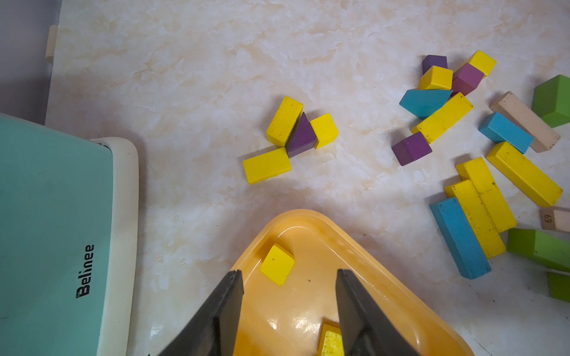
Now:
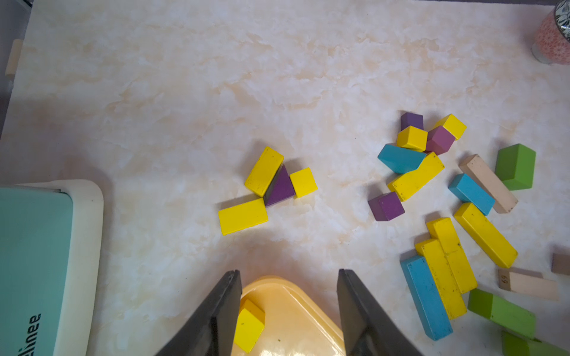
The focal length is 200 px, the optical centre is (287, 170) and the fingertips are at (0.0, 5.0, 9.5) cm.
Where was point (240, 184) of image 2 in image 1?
[262, 137]
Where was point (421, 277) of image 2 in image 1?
[453, 218]
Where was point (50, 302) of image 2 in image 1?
[100, 236]
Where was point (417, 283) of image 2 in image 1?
[449, 224]
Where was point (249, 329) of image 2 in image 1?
[280, 264]
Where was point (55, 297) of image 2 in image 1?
[104, 234]
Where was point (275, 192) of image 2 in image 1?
[297, 138]
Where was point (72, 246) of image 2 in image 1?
[115, 192]
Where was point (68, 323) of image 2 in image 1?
[117, 258]
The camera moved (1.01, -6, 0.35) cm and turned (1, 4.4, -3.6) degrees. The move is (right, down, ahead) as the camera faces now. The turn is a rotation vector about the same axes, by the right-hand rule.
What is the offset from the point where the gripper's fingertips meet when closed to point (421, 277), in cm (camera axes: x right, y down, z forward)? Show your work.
Match in image 1: (453, 218)
Lens distortion: small, but non-square pixels can throw off triangulation
Depth by eye ≈ 26.6 cm
Right of the camera ≈ 17.9 cm
Down from the camera ≈ 13.5 cm
From the fingertips = (right, down, depth) - fingertips = (17.9, 13.5, 26.6) - (0.0, 5.0, 9.5) = (17.9, 8.5, 17.1) cm
Between the fingers? no
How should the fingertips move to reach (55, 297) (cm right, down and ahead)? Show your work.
Match in image 1: (104, 234)
Lens distortion: small
Without the rotation = (104, 234) rotated by (-1, -4.4, 3.6) degrees = (68, 230)
Shift in y = 230 - 297 = -67 px
Pixels from centre = 230 - 170 = 60 px
Depth = (focal length * move down - pixels from centre * move ahead) / shift = (200 * (-6) - 60 * 0.35) / (-67) = (-1200 - 21) / (-67) = -1221 / (-67) = 18.2 cm
Right of the camera ≈ -21.1 cm
Down from the camera ≈ 10.9 cm
From the fingertips = (right, down, depth) - fingertips = (-21.1, 10.9, 18.2) - (0.0, 5.0, 9.5) = (-21.1, 5.9, 8.7) cm
Between the fingers? no
